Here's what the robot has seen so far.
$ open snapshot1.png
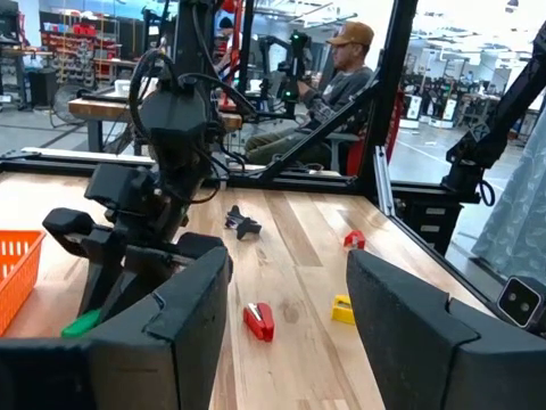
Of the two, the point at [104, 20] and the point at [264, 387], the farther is the point at [104, 20].
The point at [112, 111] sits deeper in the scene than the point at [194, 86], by 1.166 metres.
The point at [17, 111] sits 4.394 metres from the camera.
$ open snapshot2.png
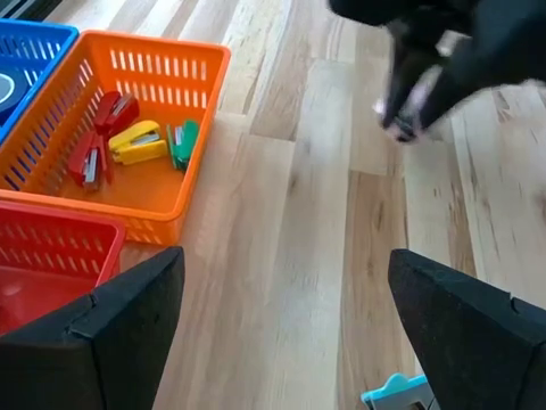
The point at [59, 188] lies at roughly 0.244 metres from the camera.
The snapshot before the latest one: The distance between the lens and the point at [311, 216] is 0.667 metres.
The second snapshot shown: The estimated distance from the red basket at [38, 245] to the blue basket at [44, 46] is 0.168 metres.
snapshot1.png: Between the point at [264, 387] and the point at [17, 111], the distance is 5.328 metres.
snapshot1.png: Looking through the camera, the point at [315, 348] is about 0.352 metres away.
